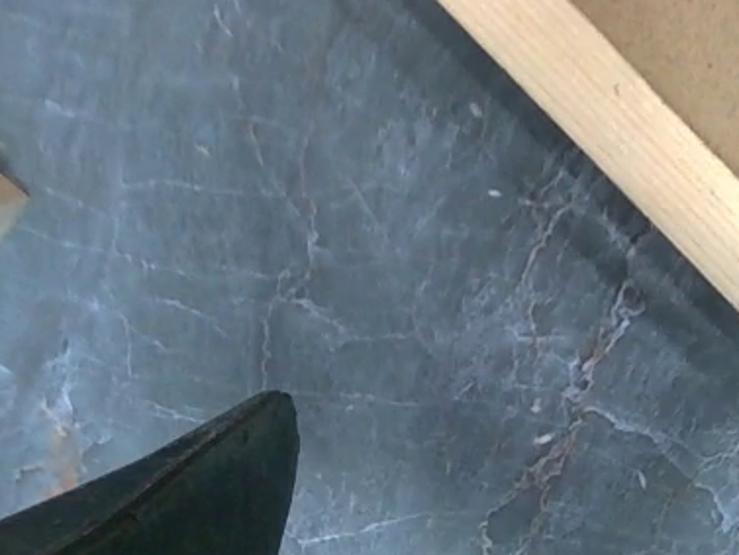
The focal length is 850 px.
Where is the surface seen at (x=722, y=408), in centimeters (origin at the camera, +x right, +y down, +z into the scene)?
(6.9, 2.6, 15.7)

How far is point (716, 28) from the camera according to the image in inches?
5.20

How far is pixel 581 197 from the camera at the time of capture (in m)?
0.156

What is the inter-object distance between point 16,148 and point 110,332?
0.041 m

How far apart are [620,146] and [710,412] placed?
2.38 inches

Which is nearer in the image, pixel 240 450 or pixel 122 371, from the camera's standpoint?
pixel 240 450

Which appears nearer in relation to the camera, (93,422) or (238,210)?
(238,210)

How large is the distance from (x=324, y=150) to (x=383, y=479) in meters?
0.069

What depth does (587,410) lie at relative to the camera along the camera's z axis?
0.542 ft

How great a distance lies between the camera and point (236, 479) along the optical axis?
0.409 ft

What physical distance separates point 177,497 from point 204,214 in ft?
0.271

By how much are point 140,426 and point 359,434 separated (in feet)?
0.160

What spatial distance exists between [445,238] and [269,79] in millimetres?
45

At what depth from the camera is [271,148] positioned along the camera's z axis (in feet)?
0.562

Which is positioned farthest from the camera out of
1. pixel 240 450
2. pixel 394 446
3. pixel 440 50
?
pixel 394 446

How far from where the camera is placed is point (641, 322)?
0.158 meters

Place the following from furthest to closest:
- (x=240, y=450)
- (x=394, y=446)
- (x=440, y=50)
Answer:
(x=394, y=446) → (x=440, y=50) → (x=240, y=450)

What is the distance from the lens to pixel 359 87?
6.43 inches

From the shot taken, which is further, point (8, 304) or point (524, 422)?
point (8, 304)

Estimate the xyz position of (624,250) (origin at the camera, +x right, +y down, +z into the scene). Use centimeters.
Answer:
(4.8, -0.5, 15.6)

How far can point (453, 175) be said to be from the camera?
6.38 inches

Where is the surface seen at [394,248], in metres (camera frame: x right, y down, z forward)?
(0.006, -0.006, 0.169)

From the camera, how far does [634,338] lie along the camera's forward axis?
159 mm
